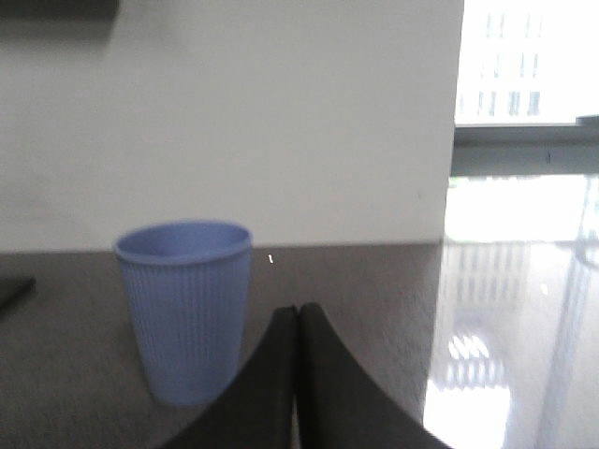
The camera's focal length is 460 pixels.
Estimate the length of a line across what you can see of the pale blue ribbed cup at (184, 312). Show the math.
Real span: about 6.7 cm
Edges: (133, 325), (245, 298)
Span in pixels = sqrt((245 - 133)^2 + (325 - 298)^2) = 115 px
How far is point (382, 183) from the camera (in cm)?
57.5
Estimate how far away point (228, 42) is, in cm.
52.1
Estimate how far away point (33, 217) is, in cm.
55.9
